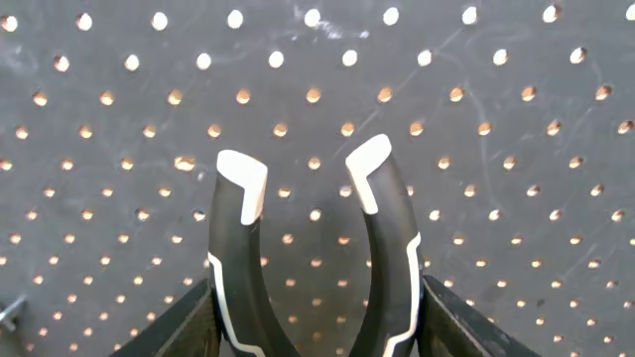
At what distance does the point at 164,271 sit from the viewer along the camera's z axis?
15.8 centimetres

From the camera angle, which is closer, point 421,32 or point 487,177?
point 421,32

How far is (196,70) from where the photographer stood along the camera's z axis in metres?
0.114

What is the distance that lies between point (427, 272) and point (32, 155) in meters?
0.180

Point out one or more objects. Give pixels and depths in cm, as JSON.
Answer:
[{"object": "pegboard", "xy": [496, 99], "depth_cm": 11.6}]

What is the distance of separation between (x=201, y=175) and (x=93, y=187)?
4.8cm

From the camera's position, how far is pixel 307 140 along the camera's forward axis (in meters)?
0.125

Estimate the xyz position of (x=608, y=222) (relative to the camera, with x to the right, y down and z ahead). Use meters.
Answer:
(0.130, 0.019, 0.139)

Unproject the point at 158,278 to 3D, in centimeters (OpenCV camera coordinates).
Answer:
(-7.6, 4.9, 16.0)

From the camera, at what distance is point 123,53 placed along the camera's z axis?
0.112m

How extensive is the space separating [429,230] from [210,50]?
0.115 m

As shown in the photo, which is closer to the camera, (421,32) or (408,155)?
(421,32)

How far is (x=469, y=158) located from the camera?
0.415 feet

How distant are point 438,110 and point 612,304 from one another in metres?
0.143

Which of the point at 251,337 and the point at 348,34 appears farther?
the point at 348,34

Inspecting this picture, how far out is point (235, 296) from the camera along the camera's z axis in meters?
0.081

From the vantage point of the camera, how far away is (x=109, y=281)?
0.531 feet

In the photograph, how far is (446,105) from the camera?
0.117 meters
